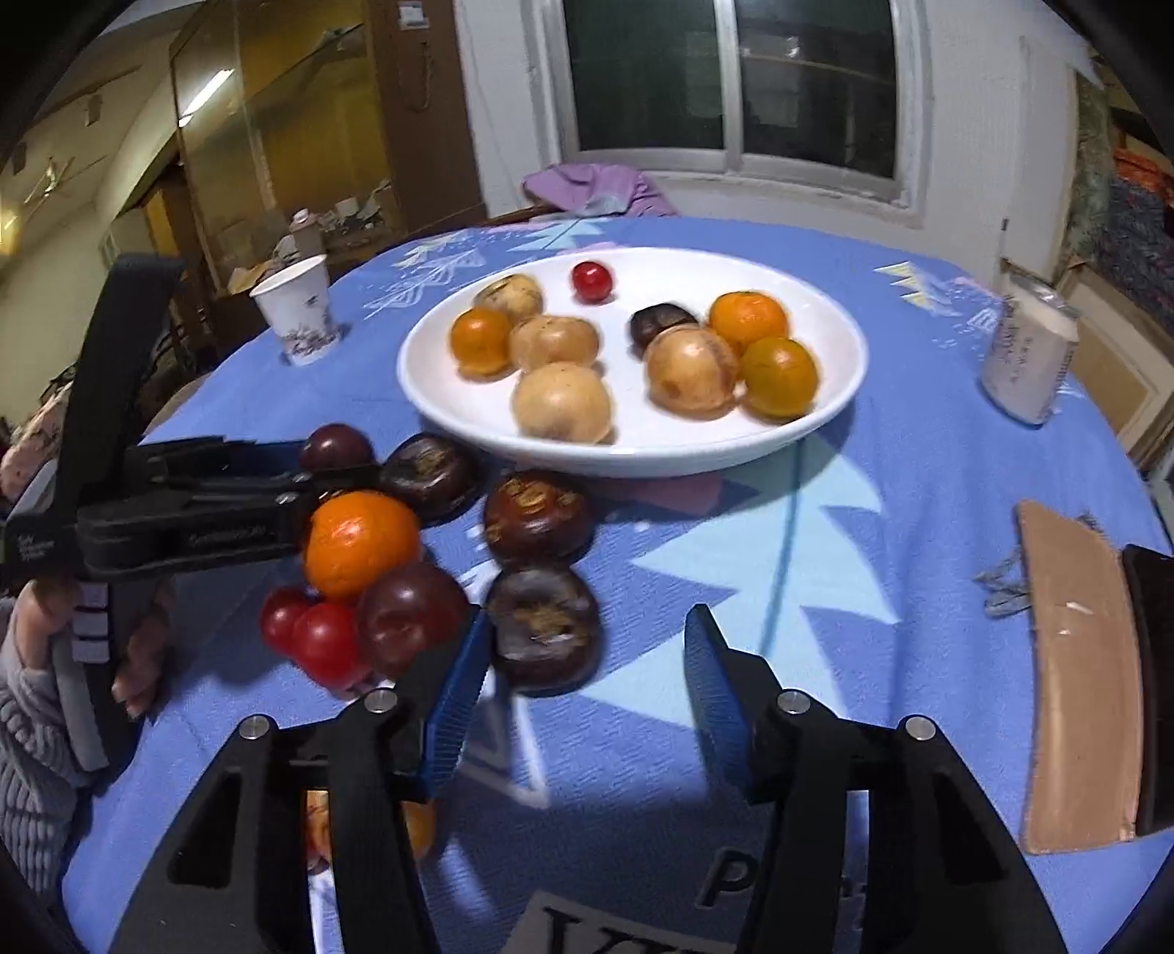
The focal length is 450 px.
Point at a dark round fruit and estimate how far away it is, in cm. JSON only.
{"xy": [548, 630], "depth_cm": 12.7}
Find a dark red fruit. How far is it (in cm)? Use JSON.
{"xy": [336, 445], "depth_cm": 18.0}
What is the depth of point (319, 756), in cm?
6.1
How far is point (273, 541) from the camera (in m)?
0.122
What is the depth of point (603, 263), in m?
0.295
